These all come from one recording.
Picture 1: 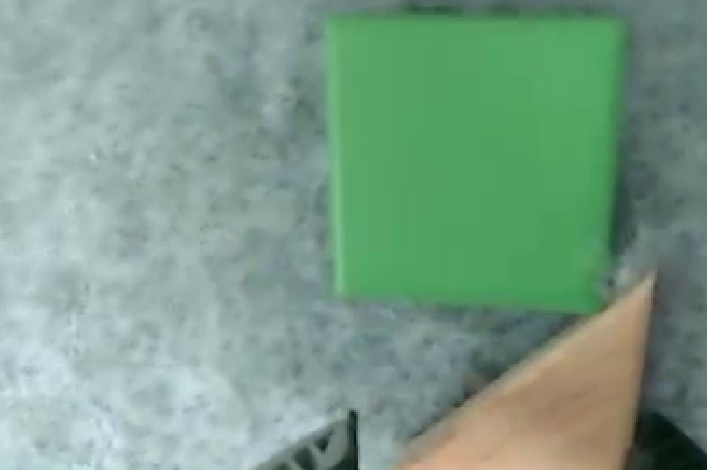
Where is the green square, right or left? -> right
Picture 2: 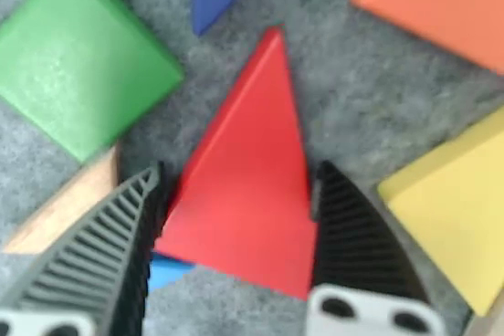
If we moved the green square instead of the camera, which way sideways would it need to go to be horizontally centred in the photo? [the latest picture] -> right
